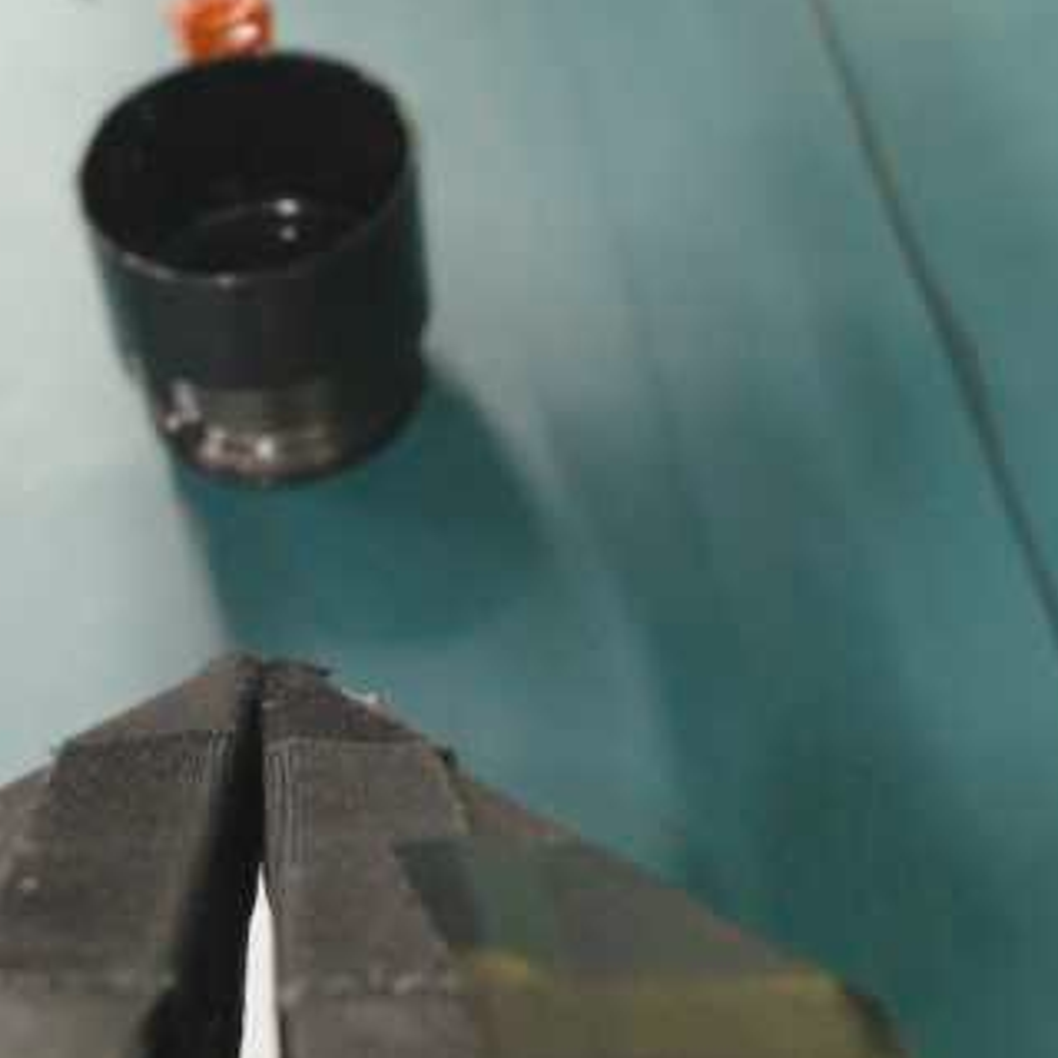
depth of the holder
[cm] A rough figure will do.

About 48 cm from the camera.

The holder width? [cm] A rough figure will do.

6 cm or so.

Give me a length estimate for the holder. [cm] A rough figure will do.

Around 9 cm long.

